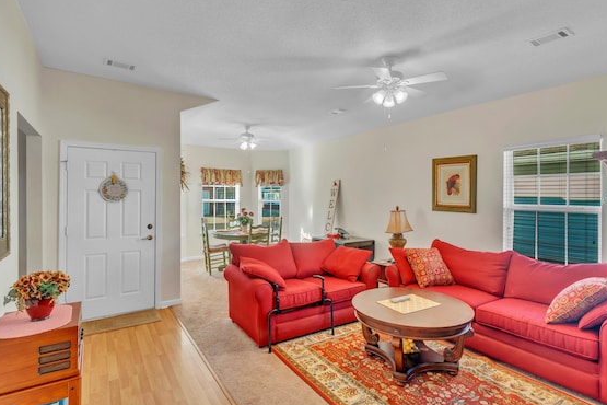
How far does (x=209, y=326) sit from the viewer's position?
374cm

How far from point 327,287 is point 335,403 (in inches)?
54.1

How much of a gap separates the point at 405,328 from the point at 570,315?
1.26m

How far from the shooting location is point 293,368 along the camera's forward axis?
2787mm

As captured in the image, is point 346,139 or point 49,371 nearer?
point 49,371

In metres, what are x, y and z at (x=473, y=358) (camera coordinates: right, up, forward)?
(1.45, -1.33, 2.82)

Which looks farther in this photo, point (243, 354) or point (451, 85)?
point (451, 85)

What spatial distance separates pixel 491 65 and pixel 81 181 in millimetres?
4550

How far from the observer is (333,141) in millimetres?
6824

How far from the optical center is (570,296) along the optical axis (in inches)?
95.8

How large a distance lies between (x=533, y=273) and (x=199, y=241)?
6.37 meters

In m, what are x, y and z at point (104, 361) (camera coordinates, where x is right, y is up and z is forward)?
(-1.71, -1.37, 3.04)

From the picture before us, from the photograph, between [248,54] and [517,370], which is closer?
[517,370]

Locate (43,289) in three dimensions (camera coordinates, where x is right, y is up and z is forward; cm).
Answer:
(-143, -48, 195)

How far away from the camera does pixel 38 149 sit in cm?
368

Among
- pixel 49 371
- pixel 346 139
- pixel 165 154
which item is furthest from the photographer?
pixel 346 139

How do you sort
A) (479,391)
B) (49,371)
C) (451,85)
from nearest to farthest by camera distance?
(49,371) → (479,391) → (451,85)

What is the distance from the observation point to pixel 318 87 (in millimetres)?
3983

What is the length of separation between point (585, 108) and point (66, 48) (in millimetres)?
5096

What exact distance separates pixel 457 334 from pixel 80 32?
12.6ft

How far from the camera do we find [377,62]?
3.16m

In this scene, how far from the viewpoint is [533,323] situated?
2.50 metres

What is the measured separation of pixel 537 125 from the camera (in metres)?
3.61
